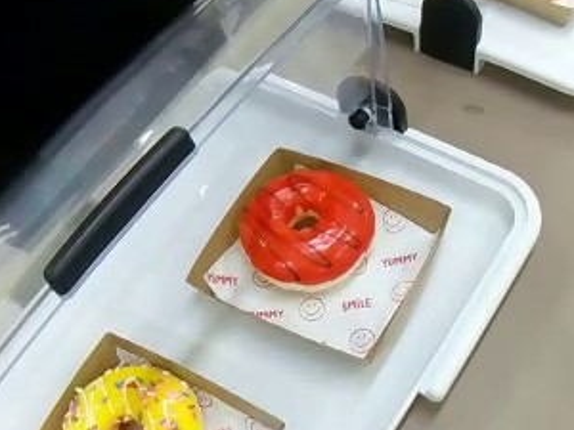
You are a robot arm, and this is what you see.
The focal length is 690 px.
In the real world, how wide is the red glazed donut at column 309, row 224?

roughly 3.4 inches

